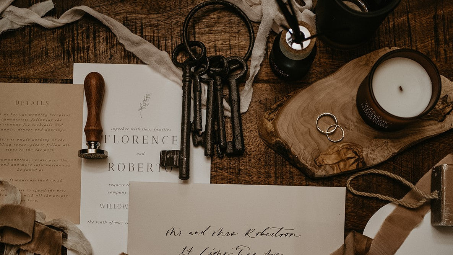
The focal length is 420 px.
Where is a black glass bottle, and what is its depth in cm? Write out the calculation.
Position in the image: (293, 54)
Endpoints: (279, 77), (308, 25)
Span in pixels = √((308 − 279)² + (77 − 25)²) = 60 px
True span ≈ 5.1 cm
Depth = focal length × true span / span in pixels = 420 × 5.1 / 60 = 35.7 cm
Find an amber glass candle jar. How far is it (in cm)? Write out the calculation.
Position in the image: (398, 90)
Endpoints: (364, 120), (432, 62)
Span in pixels = √((432 − 364)² + (120 − 62)²) = 89 px
True span ≈ 7.6 cm
Depth = focal length × true span / span in pixels = 420 × 7.6 / 89 = 35.9 cm
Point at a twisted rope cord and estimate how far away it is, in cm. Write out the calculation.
Position in the image: (392, 198)
Endpoints: (348, 179), (436, 198)
Span in pixels = √((436 − 348)² + (198 − 179)²) = 90 px
True span ≈ 8.1 cm
Depth = focal length × true span / span in pixels = 420 × 8.1 / 90 = 37.8 cm
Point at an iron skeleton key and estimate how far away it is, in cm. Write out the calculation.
Position in the image: (185, 113)
Endpoints: (179, 177), (192, 41)
Span in pixels = √((192 − 179)² + (177 − 41)²) = 137 px
True span ≈ 12.1 cm
Depth = focal length × true span / span in pixels = 420 × 12.1 / 137 = 37.1 cm
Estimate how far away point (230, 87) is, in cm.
37.2
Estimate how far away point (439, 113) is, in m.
0.372
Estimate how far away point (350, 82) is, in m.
0.376
